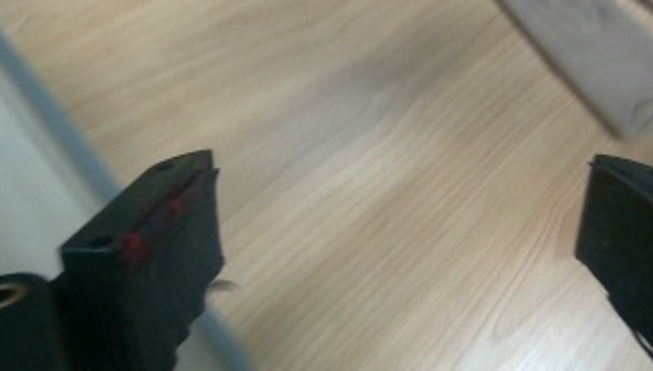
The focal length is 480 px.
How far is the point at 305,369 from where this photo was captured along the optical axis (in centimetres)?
20.3

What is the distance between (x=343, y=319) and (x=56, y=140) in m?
0.16

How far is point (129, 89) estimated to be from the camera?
0.835ft

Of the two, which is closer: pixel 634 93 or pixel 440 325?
pixel 440 325

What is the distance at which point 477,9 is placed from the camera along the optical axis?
319 mm

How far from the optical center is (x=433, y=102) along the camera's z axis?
277 millimetres

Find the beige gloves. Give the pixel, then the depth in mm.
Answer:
[594,43], 319 mm

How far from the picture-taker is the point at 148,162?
23.7cm

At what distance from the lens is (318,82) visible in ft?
0.89

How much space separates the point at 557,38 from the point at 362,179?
184mm

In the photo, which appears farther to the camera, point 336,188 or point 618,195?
point 336,188

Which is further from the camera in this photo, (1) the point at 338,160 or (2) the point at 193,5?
(2) the point at 193,5

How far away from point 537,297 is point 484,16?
0.19m

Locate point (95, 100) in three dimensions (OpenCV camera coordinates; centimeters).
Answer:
(-11.7, -4.3, 24.9)

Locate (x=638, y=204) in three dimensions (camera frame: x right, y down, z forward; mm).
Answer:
(53, 3, 78)

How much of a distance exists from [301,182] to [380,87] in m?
0.08

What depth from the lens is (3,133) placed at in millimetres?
232

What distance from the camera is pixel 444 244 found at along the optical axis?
23.7cm
